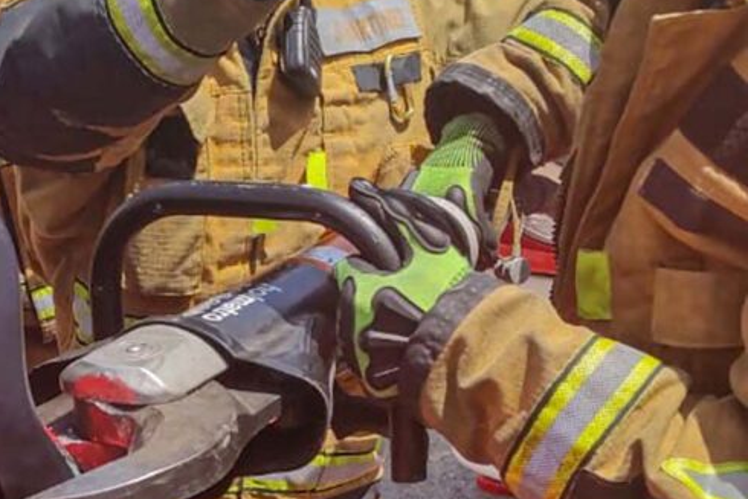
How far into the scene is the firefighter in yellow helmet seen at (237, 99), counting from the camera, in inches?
102.5in
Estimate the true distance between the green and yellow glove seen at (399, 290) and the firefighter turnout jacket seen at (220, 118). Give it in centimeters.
67.4cm
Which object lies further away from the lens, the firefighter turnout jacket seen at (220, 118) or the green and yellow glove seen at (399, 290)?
The firefighter turnout jacket
